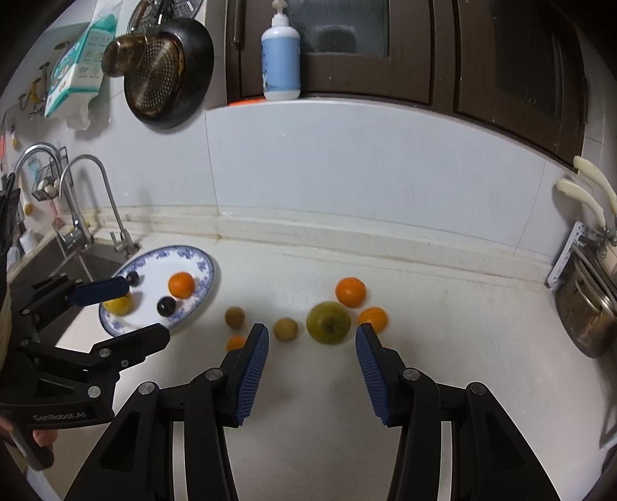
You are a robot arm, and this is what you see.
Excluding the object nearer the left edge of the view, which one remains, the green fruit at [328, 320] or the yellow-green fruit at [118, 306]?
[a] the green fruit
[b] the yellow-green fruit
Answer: a
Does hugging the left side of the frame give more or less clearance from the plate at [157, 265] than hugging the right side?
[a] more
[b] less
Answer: b
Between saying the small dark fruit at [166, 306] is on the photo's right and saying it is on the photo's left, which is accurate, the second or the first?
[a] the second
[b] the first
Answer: a
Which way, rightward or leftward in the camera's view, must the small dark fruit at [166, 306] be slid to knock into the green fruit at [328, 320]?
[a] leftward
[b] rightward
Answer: b
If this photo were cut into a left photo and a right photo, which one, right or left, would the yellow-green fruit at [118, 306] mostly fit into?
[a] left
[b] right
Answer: a
